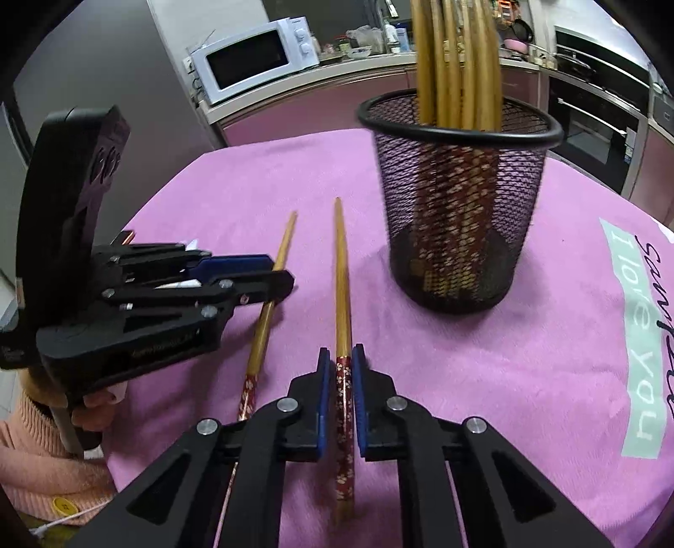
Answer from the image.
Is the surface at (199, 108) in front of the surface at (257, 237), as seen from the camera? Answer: No
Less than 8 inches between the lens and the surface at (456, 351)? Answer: Yes
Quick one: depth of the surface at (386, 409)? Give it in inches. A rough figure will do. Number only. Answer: 3
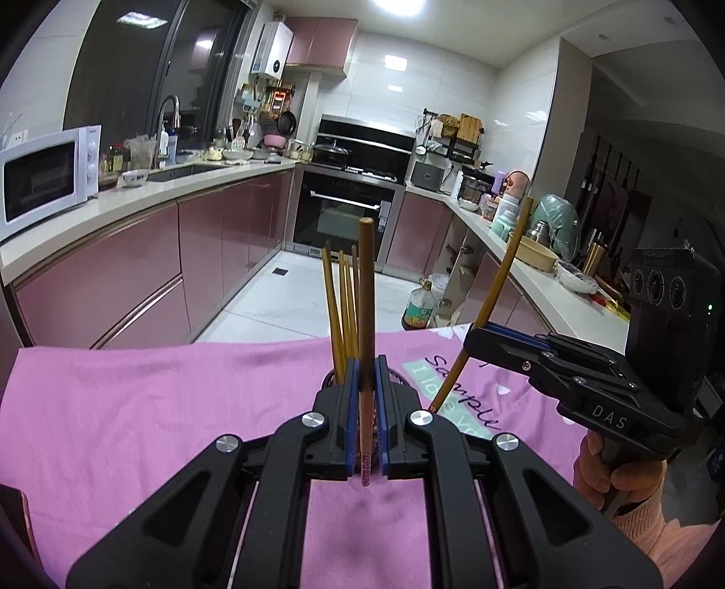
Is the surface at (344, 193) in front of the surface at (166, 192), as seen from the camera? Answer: No
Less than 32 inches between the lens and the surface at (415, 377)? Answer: Yes
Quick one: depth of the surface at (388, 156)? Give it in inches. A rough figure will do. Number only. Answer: 85
